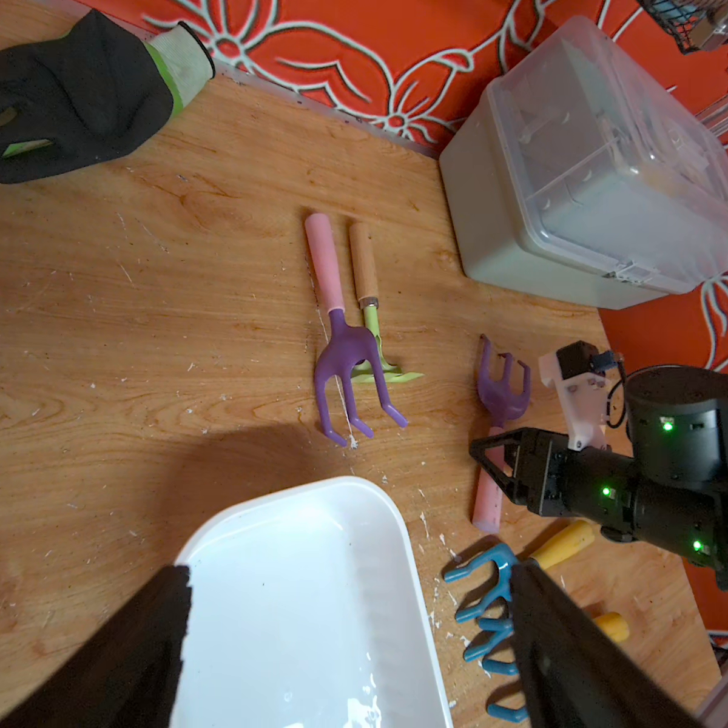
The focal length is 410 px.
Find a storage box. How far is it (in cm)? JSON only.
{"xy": [599, 203], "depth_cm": 41.2}
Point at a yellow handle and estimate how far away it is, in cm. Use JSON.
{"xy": [579, 534], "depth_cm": 45.6}
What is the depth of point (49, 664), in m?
0.221
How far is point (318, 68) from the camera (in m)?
0.474
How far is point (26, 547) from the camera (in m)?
0.231
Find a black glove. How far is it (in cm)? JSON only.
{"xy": [93, 89], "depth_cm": 31.5}
